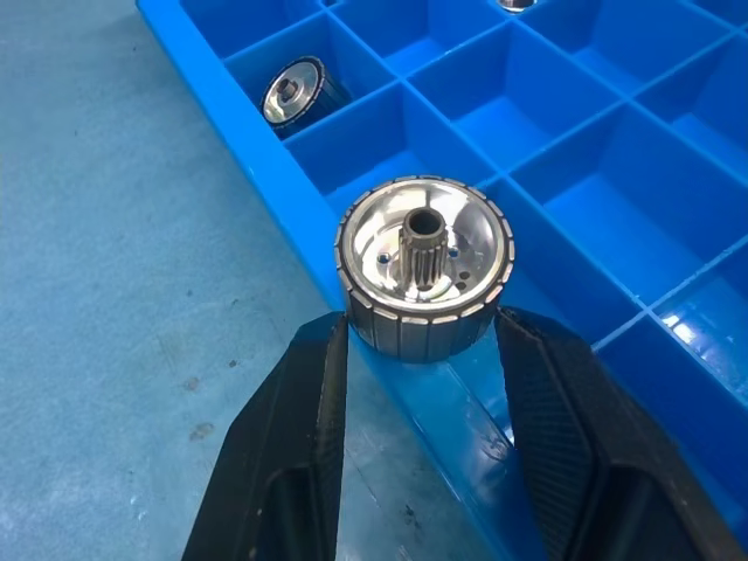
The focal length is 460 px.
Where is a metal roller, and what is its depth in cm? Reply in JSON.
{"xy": [424, 248], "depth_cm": 9.5}
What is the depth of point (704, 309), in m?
0.140
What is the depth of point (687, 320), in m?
0.139
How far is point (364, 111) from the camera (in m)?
0.162
